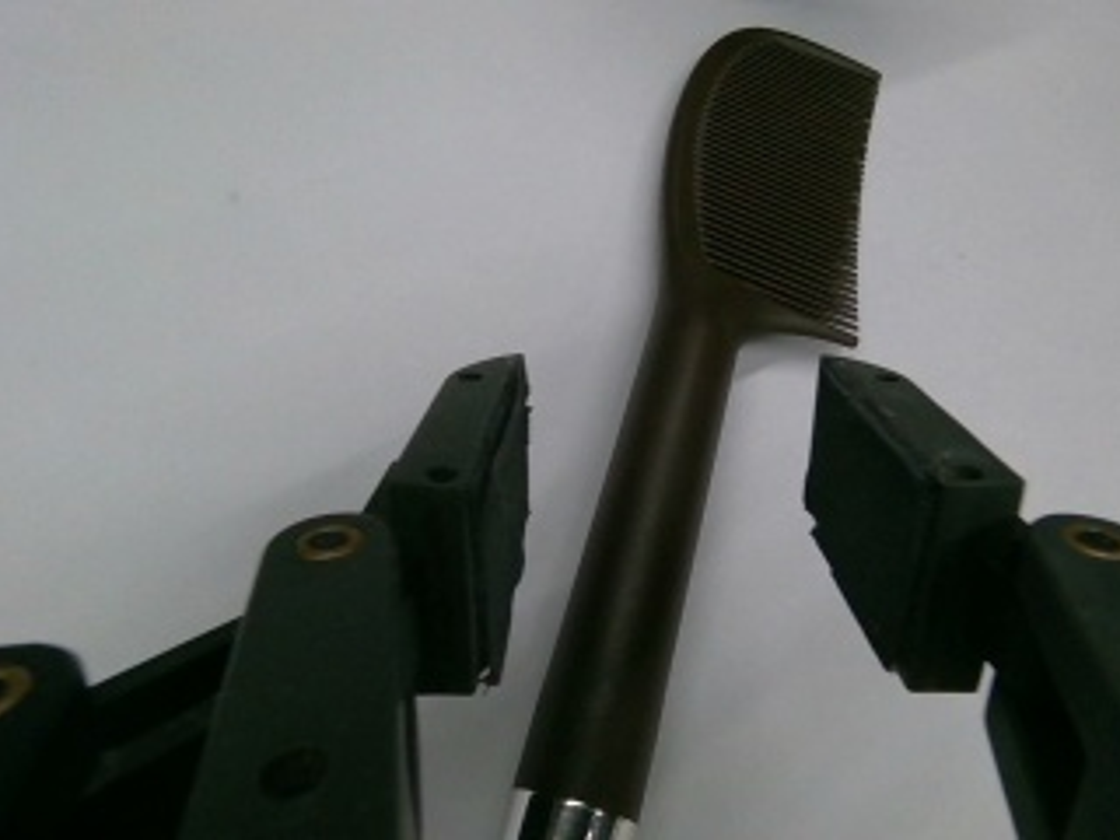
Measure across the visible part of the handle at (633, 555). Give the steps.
Actual size ≈ 1.8 cm
Edges: (590, 545), (689, 569)
Size in the image = √((689 − 590)² + (569 − 545)²) = 102 px
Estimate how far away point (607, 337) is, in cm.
16.5
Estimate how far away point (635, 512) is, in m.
0.130
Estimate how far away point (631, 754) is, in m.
0.111
